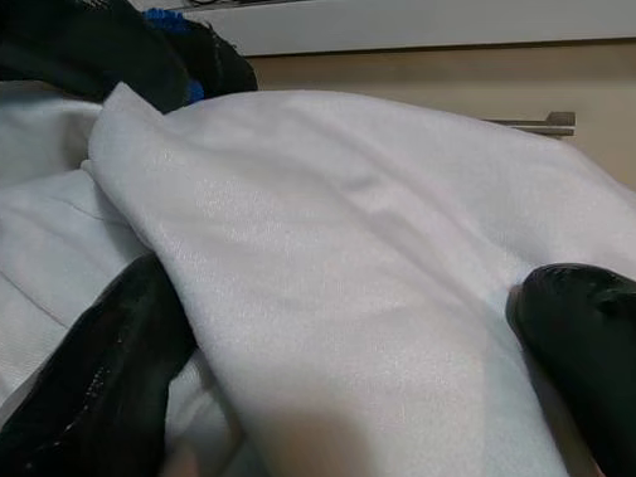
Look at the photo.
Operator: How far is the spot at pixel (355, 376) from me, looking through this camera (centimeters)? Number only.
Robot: 7.3
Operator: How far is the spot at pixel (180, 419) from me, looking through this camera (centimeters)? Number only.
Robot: 7.8
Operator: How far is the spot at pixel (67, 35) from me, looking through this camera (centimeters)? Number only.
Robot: 12.4
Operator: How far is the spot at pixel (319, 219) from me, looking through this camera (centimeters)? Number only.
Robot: 9.6
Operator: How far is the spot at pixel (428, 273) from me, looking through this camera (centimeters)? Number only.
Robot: 9.8
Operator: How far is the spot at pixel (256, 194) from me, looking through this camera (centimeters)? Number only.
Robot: 9.5
